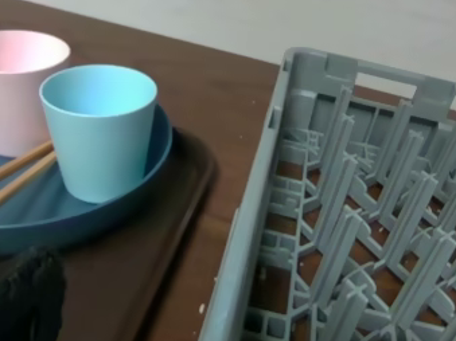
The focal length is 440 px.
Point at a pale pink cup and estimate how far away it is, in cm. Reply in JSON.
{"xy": [7, 59], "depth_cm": 33.7}
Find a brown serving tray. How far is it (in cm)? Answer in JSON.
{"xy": [117, 265], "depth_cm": 28.3}
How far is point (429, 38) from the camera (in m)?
0.560
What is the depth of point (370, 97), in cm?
57.3
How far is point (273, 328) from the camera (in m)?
0.255
